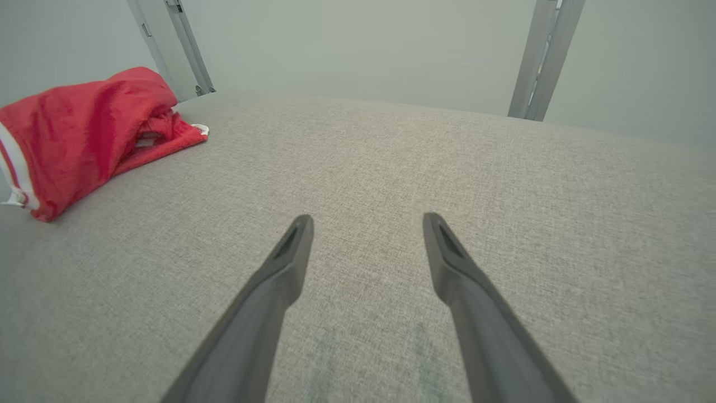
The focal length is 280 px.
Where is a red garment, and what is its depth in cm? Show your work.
Location: (78, 125)
Edges: (69, 85), (115, 175)
Size in pixels = √((115 - 69)² + (175 - 85)²) = 101 px
Real size ≈ 10.3 cm
Distance from the camera = focal length · real size / size in pixels = 280 · 10.3 / 101 = 28.6 cm
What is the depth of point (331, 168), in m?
0.267
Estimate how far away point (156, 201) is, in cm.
25.9
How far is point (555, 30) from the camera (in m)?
0.500
